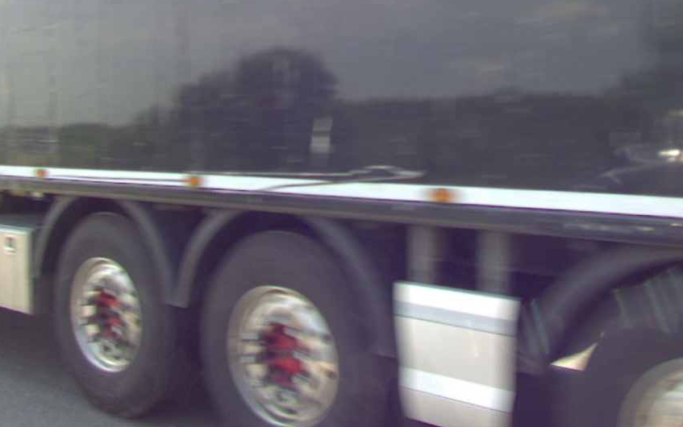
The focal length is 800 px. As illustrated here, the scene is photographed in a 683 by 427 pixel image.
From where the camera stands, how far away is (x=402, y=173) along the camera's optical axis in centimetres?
286

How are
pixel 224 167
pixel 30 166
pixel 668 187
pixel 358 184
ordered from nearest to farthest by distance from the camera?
pixel 668 187 → pixel 358 184 → pixel 224 167 → pixel 30 166

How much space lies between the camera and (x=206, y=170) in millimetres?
3520

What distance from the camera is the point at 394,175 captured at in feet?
9.41

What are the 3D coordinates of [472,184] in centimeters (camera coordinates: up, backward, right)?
(9, -266, 43)

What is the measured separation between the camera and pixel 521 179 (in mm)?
2524

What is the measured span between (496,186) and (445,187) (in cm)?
23

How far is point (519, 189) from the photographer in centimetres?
255

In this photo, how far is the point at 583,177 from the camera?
2.42 metres

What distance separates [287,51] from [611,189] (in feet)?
4.58

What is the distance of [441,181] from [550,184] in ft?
1.39

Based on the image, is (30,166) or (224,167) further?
(30,166)

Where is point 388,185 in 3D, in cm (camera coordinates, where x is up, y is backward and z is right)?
(10, -290, 17)

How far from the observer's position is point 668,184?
229 centimetres

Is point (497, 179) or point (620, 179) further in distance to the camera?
point (497, 179)

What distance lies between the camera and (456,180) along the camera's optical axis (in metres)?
2.71

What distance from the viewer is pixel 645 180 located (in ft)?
7.58

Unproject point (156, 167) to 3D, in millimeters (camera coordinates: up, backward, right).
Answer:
(204, -3704, -850)

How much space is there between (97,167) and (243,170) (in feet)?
3.25

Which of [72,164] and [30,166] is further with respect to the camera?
[30,166]

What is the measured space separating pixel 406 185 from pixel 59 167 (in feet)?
7.25

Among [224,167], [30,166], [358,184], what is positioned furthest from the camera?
[30,166]

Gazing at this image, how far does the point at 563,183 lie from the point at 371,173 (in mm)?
765
